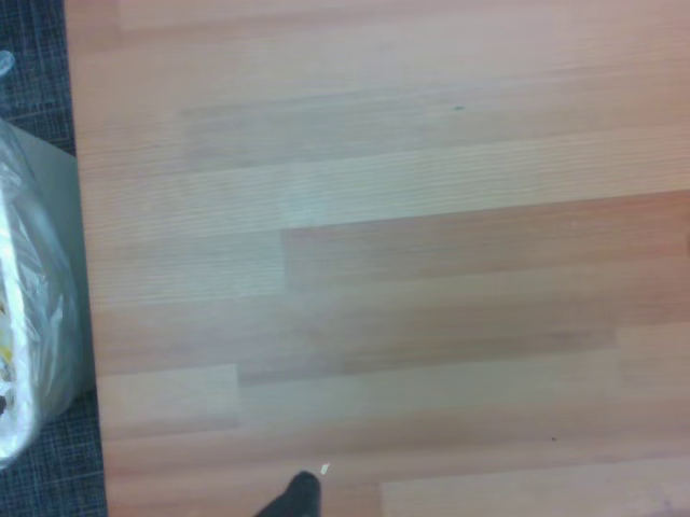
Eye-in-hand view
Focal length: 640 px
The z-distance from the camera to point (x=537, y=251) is 0.41m.
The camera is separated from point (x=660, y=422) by 0.41m.
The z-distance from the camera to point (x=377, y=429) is 0.41m.
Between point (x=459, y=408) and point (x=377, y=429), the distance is 0.05m.
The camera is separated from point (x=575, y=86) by 0.41m.
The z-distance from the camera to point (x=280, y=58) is 0.41m.
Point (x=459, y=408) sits 0.41m from the camera.
